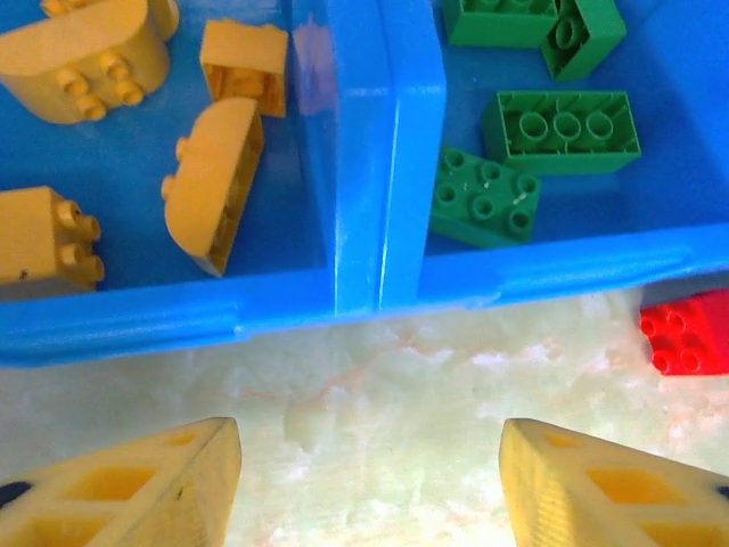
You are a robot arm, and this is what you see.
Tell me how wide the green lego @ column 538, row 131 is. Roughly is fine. 36 millimeters.
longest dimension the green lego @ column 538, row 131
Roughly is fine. 68 millimeters.
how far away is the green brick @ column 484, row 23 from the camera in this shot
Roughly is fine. 206 millimeters.
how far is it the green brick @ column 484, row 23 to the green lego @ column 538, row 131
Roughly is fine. 58 millimeters.
